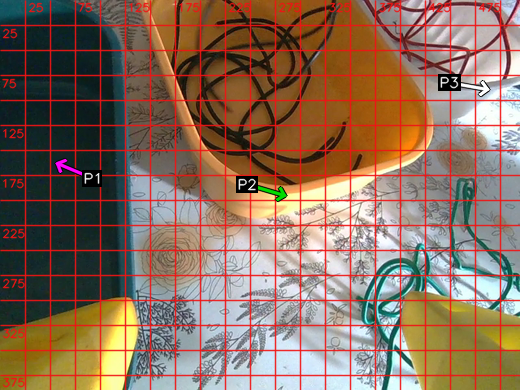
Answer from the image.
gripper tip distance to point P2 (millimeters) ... 76
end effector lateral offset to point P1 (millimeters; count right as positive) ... -134
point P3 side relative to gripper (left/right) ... right
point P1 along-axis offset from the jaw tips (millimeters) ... 120
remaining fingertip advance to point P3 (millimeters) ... 181
